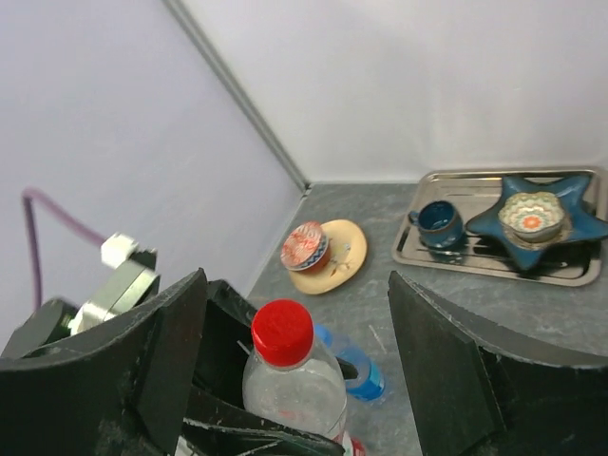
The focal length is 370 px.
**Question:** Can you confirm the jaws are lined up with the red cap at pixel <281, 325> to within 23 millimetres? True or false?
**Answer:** false

